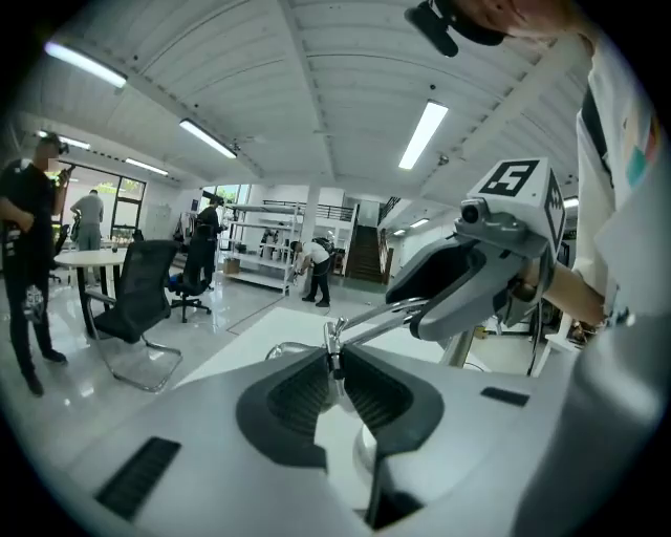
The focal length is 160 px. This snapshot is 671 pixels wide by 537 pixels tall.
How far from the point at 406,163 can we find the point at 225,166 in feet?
13.42

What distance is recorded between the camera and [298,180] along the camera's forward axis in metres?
3.53

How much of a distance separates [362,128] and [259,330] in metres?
2.70

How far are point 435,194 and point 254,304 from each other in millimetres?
4543

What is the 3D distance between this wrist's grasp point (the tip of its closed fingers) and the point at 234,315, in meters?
2.44

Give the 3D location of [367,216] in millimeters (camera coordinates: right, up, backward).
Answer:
(1023, 1722, -4949)

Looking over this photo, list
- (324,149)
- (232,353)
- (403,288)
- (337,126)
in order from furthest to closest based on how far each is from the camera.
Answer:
1. (324,149)
2. (337,126)
3. (232,353)
4. (403,288)

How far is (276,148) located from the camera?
253.4 cm

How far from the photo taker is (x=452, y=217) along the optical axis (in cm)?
374.2

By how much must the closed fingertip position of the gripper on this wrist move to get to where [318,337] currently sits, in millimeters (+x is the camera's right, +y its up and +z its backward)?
(-70, -182, -412)

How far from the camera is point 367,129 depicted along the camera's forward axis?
1.83m

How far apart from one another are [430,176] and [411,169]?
0.44 m

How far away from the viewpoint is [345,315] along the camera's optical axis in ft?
9.24

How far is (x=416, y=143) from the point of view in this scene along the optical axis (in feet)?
4.76

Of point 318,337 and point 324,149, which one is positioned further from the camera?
point 324,149

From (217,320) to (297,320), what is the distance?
1837 millimetres

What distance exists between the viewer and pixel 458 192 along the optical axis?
2791 mm

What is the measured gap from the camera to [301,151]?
2616 millimetres

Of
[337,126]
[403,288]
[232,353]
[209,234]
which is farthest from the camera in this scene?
[337,126]

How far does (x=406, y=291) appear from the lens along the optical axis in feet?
0.54

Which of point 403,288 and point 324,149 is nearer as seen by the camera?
point 403,288

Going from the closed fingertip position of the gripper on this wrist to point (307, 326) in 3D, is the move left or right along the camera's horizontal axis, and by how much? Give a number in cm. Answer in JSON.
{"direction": "left", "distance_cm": 11.6}

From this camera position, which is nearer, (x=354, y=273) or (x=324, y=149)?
(x=324, y=149)

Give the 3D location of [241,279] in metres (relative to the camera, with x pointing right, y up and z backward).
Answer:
(-2.326, -0.250, -3.566)

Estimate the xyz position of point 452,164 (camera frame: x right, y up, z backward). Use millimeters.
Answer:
(1800, 1633, -1852)

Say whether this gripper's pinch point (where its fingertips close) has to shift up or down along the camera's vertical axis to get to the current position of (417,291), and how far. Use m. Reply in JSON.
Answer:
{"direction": "up", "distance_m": 0.029}

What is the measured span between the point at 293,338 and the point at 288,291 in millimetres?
3148
